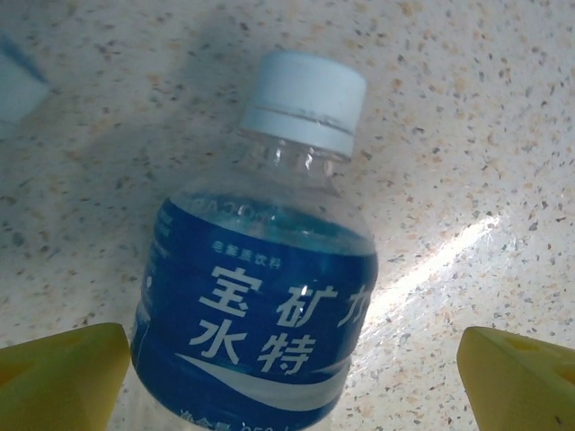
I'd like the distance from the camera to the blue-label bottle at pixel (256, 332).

2.9 inches.

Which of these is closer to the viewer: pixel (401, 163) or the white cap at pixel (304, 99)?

The white cap at pixel (304, 99).

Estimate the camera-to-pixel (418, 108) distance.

5.1 inches.

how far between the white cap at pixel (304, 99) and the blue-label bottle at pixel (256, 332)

2.1 inches.

